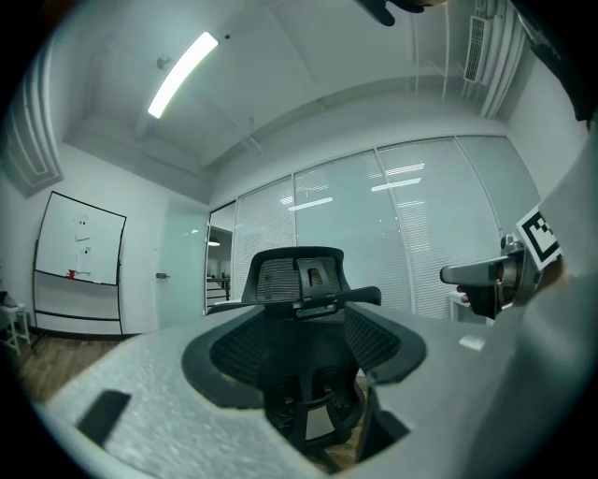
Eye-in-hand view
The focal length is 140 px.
Question: Which is farther from the spot the photo was taken from, the spot at pixel (331, 114) or the spot at pixel (384, 296)?
Answer: the spot at pixel (331, 114)

Question: How far does the camera sit from the spot at pixel (351, 136)? Round it.
Answer: approximately 1.5 meters

Question: Let me check the distance from the spot at pixel (351, 136) to the spot at pixel (189, 191). Round it.
Answer: approximately 3.0 meters

Question: distance from camera to the spot at pixel (238, 160)? Round it.
Answer: approximately 2.5 meters

